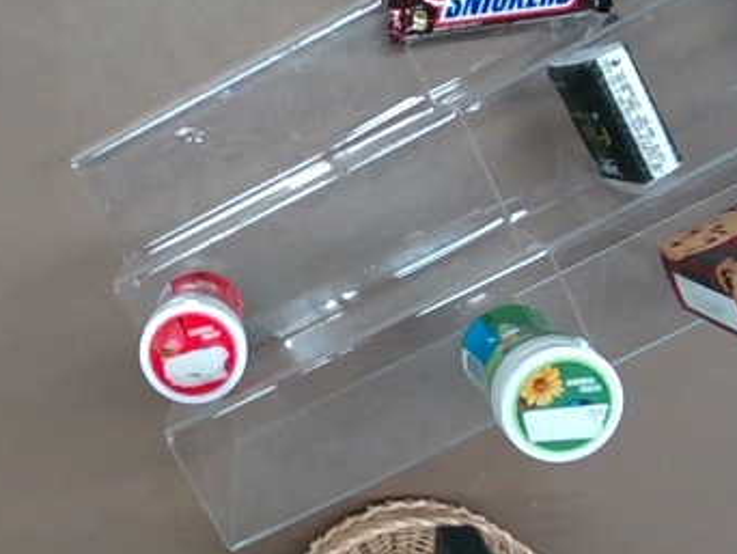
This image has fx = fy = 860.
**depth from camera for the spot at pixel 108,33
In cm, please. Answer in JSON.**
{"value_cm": 52.9}

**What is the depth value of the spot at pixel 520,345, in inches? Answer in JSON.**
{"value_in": 14.7}

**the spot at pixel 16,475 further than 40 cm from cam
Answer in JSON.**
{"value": true}

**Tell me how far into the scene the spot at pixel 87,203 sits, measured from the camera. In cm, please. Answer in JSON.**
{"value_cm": 54.9}

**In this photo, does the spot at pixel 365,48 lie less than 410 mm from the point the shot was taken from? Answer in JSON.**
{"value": false}

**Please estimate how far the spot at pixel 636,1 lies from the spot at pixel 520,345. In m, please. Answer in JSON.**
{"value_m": 0.291}

